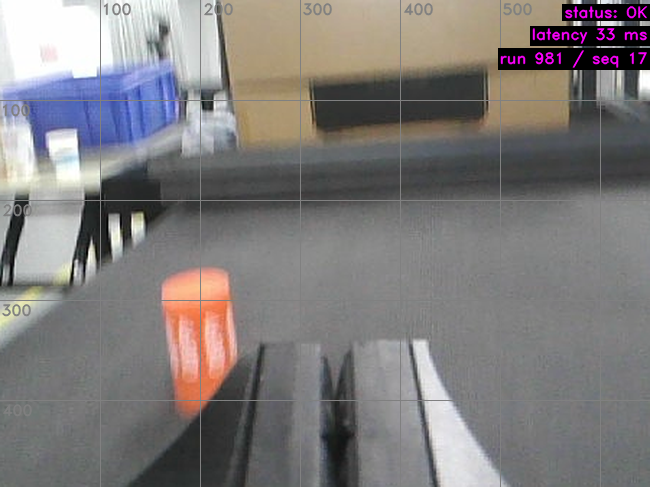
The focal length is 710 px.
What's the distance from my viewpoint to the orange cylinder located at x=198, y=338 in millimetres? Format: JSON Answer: {"result_mm": 461}
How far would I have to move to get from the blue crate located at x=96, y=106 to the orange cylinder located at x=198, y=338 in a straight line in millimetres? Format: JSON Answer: {"result_mm": 1337}
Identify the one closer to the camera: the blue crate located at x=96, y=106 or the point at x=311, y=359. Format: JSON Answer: {"result": "point at x=311, y=359"}
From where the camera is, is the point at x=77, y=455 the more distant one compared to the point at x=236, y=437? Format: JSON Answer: {"result": true}
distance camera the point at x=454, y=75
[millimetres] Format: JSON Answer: {"result_mm": 961}
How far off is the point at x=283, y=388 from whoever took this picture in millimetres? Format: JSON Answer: {"result_mm": 99}
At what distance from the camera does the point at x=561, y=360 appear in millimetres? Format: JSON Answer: {"result_mm": 498}
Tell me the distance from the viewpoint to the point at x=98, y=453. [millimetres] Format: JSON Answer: {"result_mm": 434}
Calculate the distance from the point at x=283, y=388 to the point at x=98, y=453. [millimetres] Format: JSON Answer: {"result_mm": 372}
